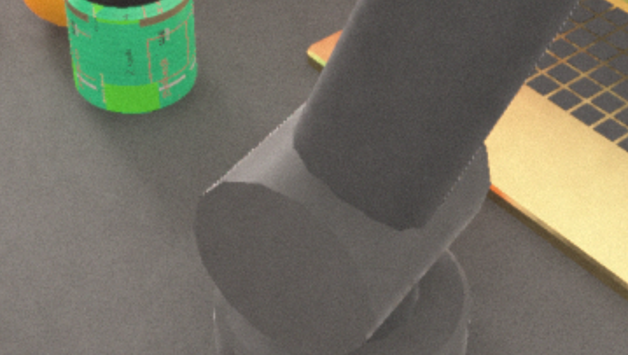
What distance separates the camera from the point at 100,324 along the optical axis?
0.75 meters

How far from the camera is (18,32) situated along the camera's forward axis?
94.1 centimetres

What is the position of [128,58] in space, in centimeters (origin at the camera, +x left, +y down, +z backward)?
(11.1, -7.1, -84.2)

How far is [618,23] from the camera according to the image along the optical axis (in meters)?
0.93

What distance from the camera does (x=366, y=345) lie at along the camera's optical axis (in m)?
0.69

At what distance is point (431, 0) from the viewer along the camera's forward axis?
0.52m

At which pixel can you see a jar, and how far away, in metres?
[132, 25], 0.826 metres

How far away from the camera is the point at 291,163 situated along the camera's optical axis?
62.9 cm

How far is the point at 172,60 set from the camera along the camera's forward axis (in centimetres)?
85.7

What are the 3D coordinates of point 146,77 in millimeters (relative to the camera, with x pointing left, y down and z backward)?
(102, -61, -854)

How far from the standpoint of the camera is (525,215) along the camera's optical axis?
2.625ft
